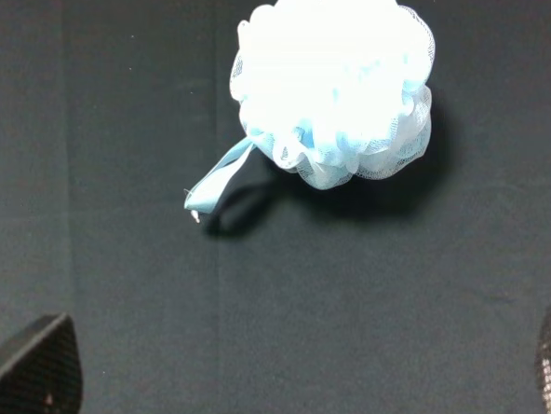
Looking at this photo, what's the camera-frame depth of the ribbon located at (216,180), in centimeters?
37.1
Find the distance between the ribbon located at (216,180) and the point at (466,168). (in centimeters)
18.1
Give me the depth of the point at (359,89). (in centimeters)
33.4
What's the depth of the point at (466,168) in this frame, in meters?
0.410
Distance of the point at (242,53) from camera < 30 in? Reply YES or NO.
YES
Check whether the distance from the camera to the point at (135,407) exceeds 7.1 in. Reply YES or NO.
YES
